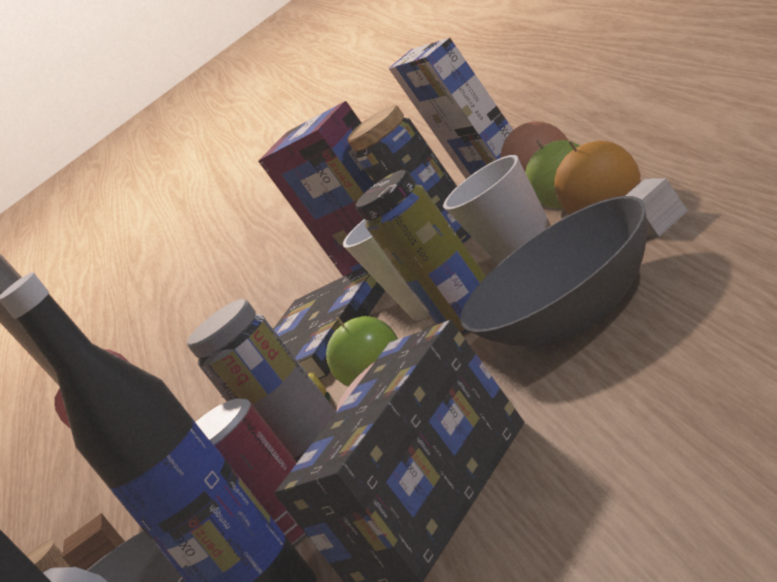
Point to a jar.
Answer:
(261, 374)

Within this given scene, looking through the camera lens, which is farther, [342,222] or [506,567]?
[342,222]

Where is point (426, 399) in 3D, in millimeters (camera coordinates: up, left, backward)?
(-75, -27, -1175)

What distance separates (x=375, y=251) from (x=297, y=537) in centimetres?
34.3

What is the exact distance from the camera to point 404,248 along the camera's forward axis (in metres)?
1.453

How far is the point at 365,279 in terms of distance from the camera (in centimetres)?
173.2

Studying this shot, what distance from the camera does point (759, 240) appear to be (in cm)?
126.0

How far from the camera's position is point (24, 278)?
1.161m

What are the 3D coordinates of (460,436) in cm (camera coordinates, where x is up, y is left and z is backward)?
(-10.2, -5.1, -118.8)

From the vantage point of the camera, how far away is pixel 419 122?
233.5cm

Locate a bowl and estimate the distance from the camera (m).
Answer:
(559, 273), 1.413 m

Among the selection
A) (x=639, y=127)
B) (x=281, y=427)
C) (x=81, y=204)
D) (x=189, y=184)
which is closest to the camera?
(x=281, y=427)

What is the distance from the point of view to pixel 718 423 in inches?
41.58

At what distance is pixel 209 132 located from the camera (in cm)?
351.0

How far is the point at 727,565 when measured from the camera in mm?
912

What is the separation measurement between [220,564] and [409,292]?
0.456 m

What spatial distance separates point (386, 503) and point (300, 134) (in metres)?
0.709

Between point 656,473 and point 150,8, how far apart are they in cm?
378.6

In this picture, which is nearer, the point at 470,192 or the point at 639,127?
the point at 470,192
